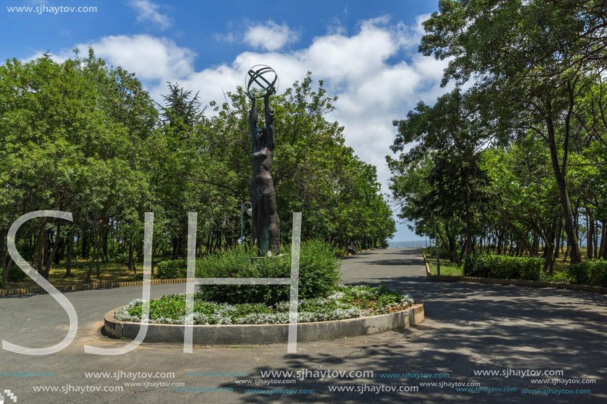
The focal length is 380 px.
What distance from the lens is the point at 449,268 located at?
22.9 meters

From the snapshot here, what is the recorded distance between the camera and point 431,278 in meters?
18.0

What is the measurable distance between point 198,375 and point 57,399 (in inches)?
59.7

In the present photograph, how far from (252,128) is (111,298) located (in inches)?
314

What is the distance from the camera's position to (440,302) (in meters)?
11.0

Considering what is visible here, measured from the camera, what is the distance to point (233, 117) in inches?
784

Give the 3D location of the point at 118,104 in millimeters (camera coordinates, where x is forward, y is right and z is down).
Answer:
(24609, -11971, -6350)

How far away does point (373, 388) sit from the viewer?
14.1 ft

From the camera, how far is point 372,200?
3925cm

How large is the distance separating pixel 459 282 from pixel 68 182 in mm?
16743

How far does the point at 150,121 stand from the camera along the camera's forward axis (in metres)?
27.0

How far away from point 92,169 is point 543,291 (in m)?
17.3

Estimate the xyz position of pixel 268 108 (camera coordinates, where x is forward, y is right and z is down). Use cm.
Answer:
(1009, -93, -248)

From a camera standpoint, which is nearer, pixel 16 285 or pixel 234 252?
pixel 234 252

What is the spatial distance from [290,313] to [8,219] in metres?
13.0

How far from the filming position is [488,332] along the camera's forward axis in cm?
707

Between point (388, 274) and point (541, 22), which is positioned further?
point (388, 274)

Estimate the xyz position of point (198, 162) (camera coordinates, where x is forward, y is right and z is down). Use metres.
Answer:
(20.52, -5.69, -2.15)

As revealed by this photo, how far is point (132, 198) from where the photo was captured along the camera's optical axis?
16984mm

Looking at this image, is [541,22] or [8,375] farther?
[541,22]

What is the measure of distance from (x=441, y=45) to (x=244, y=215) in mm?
17140

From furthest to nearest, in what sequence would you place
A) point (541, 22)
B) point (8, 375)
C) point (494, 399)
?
point (541, 22) > point (8, 375) > point (494, 399)

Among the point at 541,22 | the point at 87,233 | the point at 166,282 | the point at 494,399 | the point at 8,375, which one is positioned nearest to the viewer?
the point at 494,399
